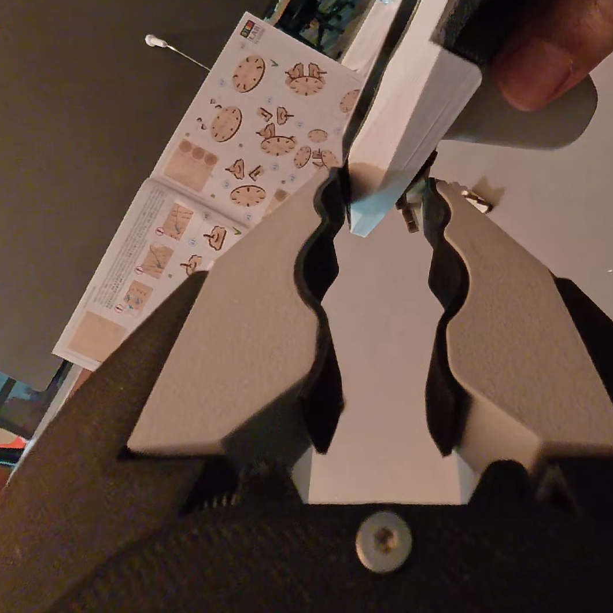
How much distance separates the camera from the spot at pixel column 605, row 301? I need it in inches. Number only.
6.3

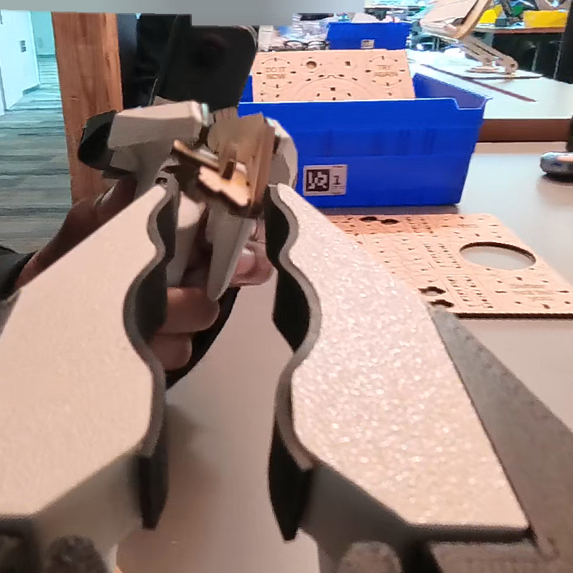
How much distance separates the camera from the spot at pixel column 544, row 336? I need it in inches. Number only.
14.4

